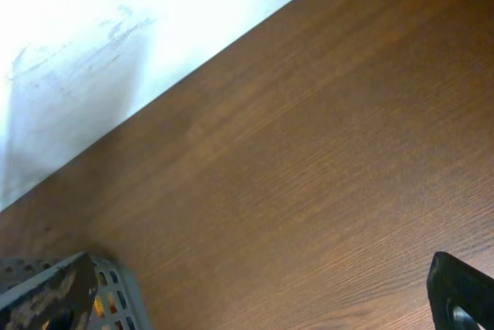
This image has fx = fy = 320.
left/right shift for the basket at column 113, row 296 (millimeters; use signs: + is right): -210
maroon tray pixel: not in frame
